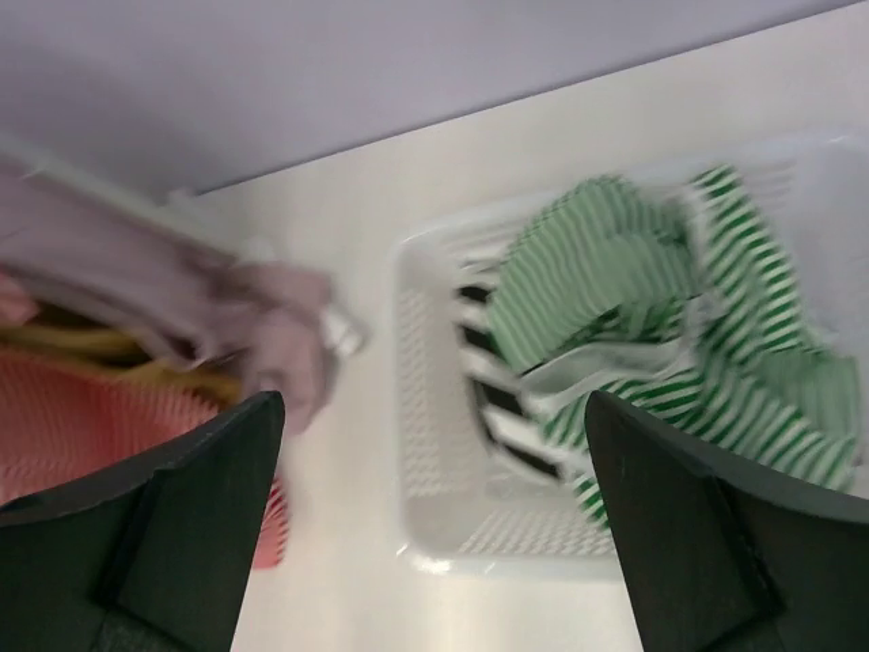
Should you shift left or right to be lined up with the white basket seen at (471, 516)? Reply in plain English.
The white basket seen at (471, 516) lies to the gripper's right.
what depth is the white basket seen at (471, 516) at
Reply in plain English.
The distance between the camera and the white basket seen at (471, 516) comes out to 42.5 centimetres.
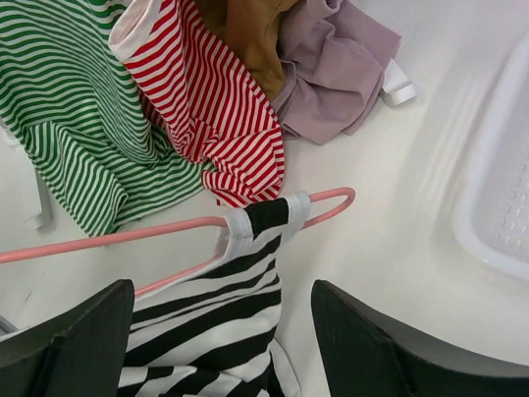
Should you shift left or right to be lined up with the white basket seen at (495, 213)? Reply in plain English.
The white basket seen at (495, 213) lies to the gripper's right.
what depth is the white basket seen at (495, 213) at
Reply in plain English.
The distance between the camera and the white basket seen at (495, 213) comes out to 37.7 centimetres.
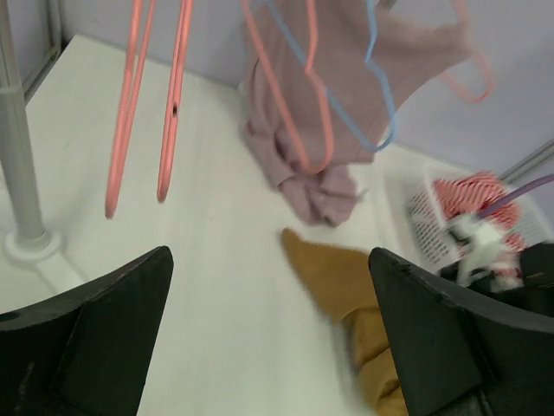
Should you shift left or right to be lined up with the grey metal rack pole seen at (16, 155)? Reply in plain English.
The grey metal rack pole seen at (16, 155) lies to the gripper's left.
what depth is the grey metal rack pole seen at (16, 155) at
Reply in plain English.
The distance between the camera and the grey metal rack pole seen at (16, 155) comes out to 28.2 centimetres.
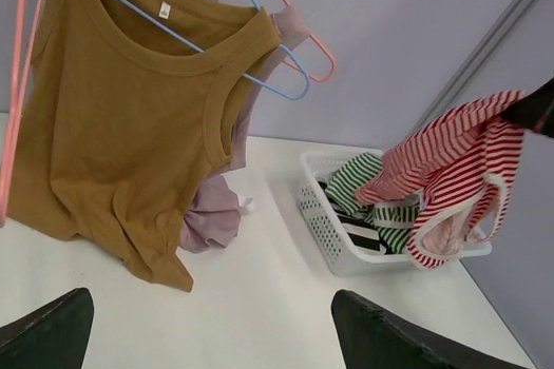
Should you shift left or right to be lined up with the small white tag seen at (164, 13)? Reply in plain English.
The small white tag seen at (164, 13) lies to the gripper's left.
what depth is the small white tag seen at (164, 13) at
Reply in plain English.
The distance between the camera and the small white tag seen at (164, 13) comes out to 47.7 centimetres.
